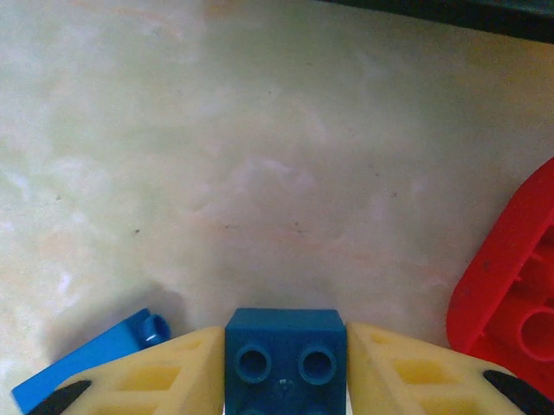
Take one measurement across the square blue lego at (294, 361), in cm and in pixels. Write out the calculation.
Real size ≈ 3.1 cm
Edge pixels: (225, 361), (345, 361)
Size in the image = 345 − 225 = 120 px
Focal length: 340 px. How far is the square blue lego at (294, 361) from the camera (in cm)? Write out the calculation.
Depth = focal length × real size / size in the image = 340 × 3.1 / 120 = 8.8 cm
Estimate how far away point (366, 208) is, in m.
0.106
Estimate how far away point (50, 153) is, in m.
0.111
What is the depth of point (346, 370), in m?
0.091
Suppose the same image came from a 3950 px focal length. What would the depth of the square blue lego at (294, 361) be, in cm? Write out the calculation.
Depth = focal length × real size / size in the image = 3950 × 3.1 / 120 = 102.0 cm
